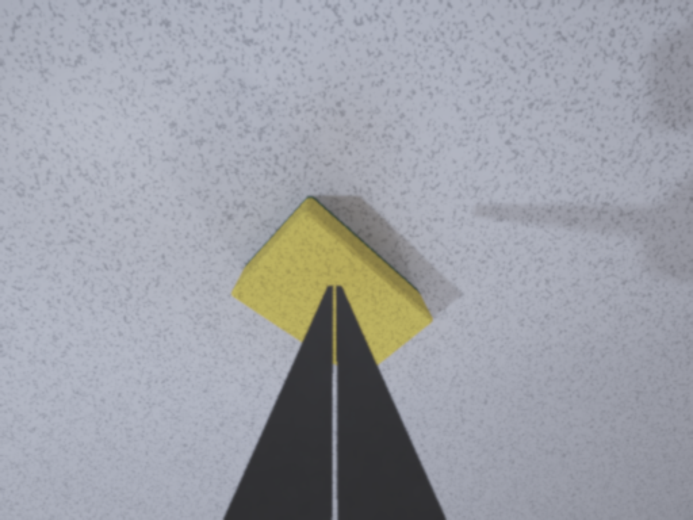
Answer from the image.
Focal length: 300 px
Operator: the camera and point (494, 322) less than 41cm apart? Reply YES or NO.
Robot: YES
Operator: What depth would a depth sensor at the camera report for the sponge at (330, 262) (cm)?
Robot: roughly 17.4cm
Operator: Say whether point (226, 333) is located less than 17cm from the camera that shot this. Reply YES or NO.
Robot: NO
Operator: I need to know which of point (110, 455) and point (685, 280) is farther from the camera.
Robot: point (110, 455)
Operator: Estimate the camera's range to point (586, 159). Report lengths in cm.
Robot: roughly 19.5cm
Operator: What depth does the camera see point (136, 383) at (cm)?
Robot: roughly 25.6cm
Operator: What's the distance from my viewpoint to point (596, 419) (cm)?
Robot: roughly 31.3cm
